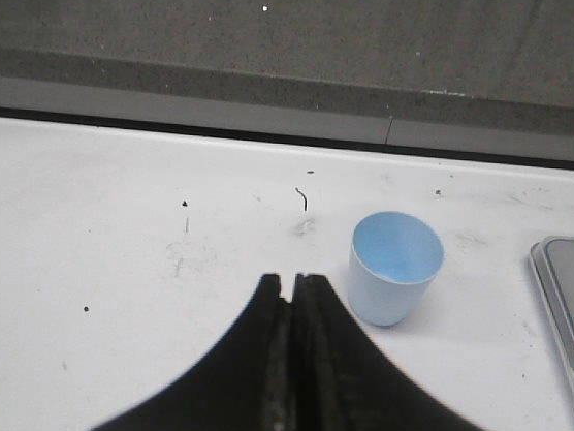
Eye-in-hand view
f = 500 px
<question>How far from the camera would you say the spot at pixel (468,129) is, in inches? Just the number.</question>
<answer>23.0</answer>
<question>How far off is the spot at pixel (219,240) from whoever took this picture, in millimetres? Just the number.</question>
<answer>504</answer>
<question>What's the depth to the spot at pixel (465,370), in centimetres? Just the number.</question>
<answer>43.0</answer>
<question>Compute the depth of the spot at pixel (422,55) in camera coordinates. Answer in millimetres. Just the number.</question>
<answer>589</answer>
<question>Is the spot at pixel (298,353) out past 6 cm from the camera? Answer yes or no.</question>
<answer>yes</answer>
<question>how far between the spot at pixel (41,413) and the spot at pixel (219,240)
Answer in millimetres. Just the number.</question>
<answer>204</answer>
